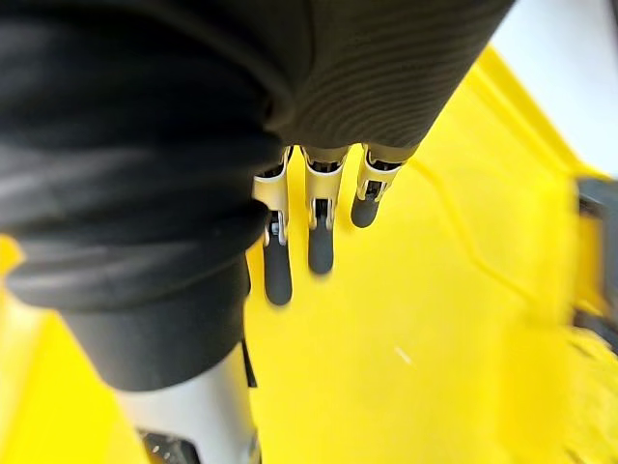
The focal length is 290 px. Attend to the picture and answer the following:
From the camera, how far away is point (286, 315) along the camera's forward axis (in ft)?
0.525

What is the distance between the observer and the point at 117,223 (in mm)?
46

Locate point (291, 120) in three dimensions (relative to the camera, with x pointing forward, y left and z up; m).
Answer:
(0.069, 0.002, 0.029)

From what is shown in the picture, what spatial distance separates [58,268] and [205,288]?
23 millimetres

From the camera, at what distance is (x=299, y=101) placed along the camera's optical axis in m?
0.065

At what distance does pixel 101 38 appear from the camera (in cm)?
3.6

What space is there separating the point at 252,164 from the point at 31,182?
1.29 inches

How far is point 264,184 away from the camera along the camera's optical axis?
13.9 centimetres

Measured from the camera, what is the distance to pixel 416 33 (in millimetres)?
50

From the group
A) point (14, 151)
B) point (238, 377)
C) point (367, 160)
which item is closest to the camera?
point (14, 151)

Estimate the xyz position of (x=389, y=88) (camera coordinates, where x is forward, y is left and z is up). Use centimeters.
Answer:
(6.3, -1.9, 3.4)

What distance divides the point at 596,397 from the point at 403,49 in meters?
0.244

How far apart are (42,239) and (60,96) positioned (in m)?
0.023

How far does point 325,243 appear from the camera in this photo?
0.159 metres

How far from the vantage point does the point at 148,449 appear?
0.198 ft

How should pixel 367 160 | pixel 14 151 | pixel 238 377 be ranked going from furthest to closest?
pixel 367 160, pixel 238 377, pixel 14 151

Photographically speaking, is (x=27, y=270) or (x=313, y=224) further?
(x=313, y=224)

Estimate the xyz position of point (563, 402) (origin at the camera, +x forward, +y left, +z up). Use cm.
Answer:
(18.8, -17.1, -10.2)

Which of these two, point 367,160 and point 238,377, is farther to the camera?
point 367,160

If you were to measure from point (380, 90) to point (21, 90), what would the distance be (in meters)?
0.061

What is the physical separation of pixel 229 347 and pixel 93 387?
0.130 m

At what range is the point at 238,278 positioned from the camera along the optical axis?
2.49 inches

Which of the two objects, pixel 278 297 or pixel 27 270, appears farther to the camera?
pixel 278 297
